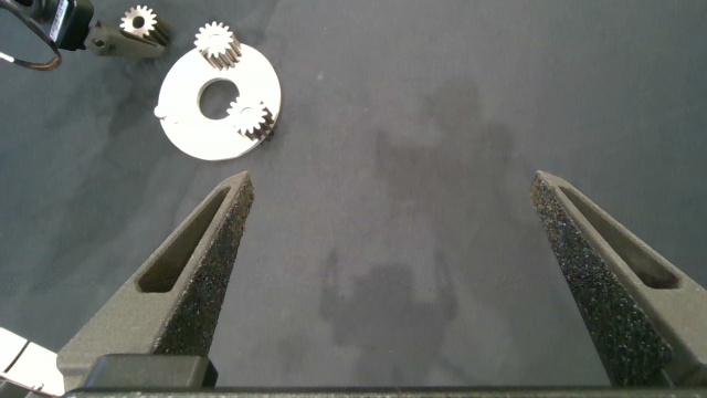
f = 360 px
Input: Estimate the real-world distance between pixel (298, 336) and pixel (132, 345).
Output: Approximately 12.1 inches
Input: Determine whether pixel (493, 111) is positioned at a distance of less than 7.7 inches from the camera. (Y/N)
Output: N
Input: What's the distance from my viewpoint to pixel (482, 106)?
Output: Approximately 14.9 inches
